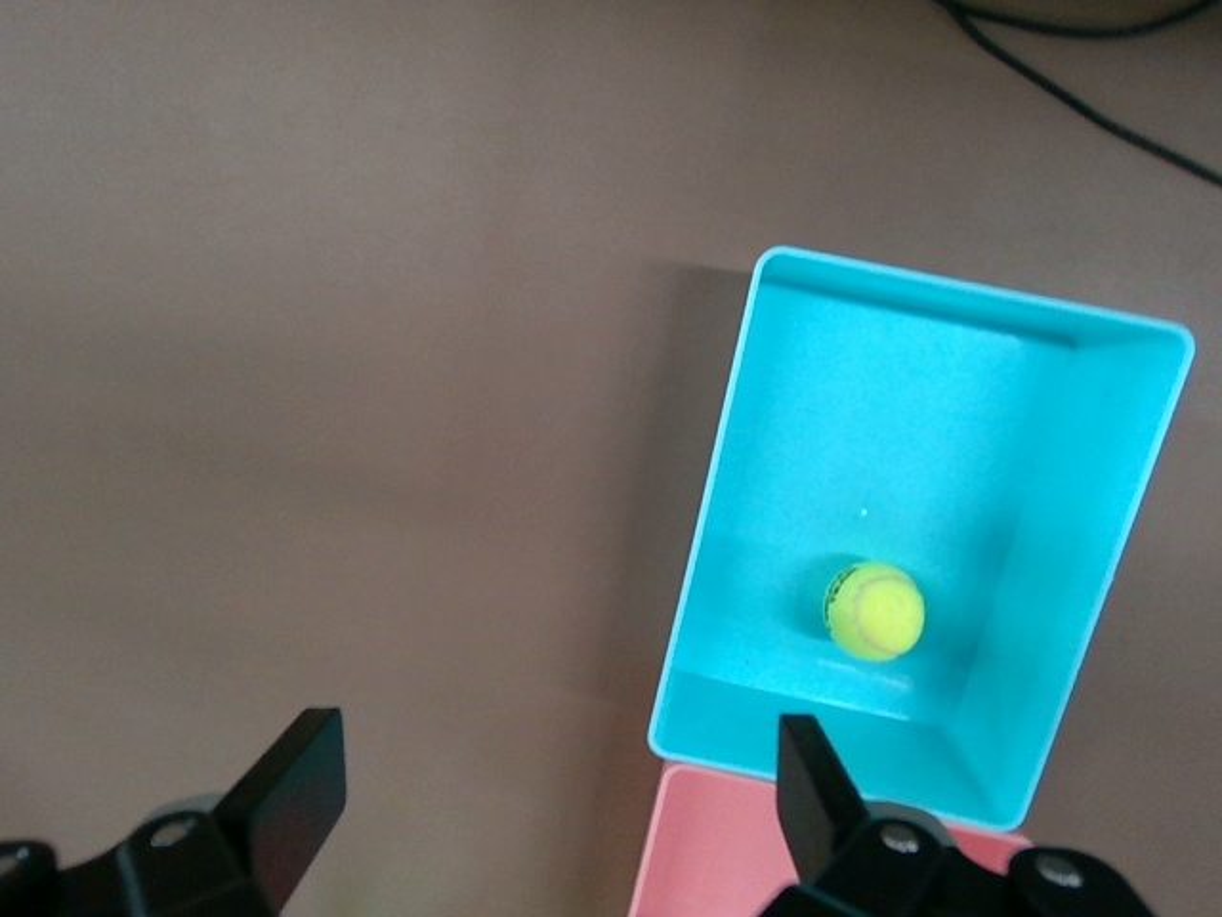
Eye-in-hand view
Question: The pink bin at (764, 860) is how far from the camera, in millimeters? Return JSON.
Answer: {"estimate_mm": 587}

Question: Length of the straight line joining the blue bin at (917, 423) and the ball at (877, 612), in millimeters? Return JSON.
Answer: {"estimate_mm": 135}

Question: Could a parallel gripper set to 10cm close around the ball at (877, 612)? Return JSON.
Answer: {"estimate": true}

